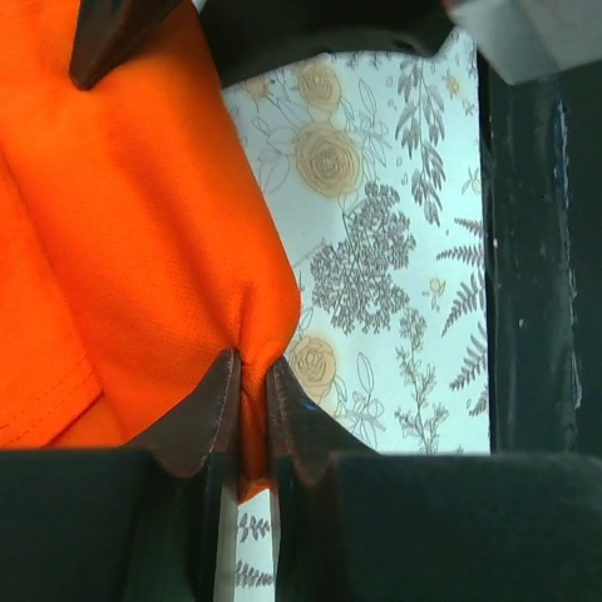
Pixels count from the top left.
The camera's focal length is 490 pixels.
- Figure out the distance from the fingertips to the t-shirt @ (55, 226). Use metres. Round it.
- 0.08 m.
